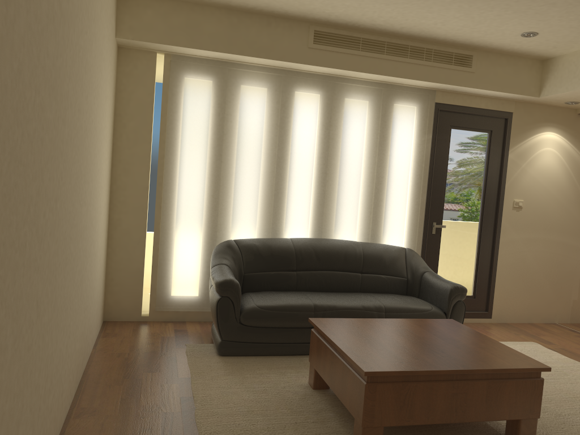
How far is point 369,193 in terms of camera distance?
5.40m

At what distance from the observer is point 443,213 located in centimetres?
570

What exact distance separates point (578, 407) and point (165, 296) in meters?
3.61

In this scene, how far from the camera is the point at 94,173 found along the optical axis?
3.52m

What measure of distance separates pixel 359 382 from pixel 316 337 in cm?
78

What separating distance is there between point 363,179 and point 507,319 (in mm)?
2511

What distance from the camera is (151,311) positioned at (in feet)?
16.2

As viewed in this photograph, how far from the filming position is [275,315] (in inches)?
163

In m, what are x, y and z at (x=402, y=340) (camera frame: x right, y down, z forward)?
(0.74, 0.80, 3.28)

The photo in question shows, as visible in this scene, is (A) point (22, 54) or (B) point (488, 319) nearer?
(A) point (22, 54)

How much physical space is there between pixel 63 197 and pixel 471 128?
15.2ft

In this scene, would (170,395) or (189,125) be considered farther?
(189,125)

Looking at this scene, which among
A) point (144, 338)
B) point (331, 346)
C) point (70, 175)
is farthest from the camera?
point (144, 338)

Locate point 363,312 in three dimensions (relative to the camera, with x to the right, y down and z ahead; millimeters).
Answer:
(635, 821, 4347)

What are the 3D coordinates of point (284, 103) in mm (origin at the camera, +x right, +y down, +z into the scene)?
(-60, -1150, 5086)

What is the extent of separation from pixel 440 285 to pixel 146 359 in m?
2.71

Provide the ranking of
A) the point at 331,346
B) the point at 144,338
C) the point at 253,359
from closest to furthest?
the point at 331,346 → the point at 253,359 → the point at 144,338

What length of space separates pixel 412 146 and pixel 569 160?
210 cm

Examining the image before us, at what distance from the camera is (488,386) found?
114 inches

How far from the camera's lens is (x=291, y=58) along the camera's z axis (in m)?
4.78

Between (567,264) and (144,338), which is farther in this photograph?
(567,264)

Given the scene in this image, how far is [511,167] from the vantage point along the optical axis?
583 centimetres

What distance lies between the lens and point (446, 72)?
520 centimetres
